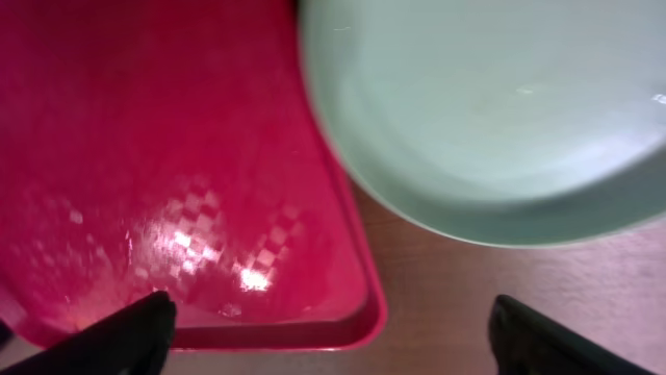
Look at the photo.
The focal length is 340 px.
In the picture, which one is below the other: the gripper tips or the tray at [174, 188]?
The gripper tips
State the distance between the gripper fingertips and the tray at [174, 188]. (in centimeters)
18.0cm
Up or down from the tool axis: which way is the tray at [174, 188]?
Down
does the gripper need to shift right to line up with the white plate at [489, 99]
Yes
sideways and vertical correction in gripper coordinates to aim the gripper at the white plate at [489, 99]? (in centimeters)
Right by 7.6cm, up by 4.2cm
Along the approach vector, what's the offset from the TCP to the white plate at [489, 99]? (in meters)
0.092m
